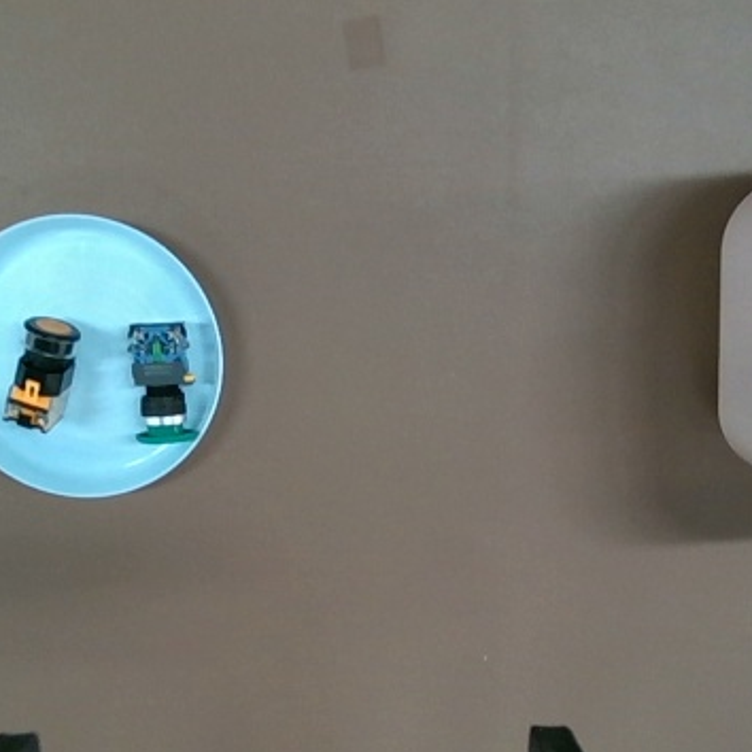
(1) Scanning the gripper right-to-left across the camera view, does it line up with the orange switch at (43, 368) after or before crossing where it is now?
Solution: After.
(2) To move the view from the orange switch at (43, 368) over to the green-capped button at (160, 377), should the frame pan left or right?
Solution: Right.
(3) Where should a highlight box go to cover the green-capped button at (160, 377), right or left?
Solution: Left.
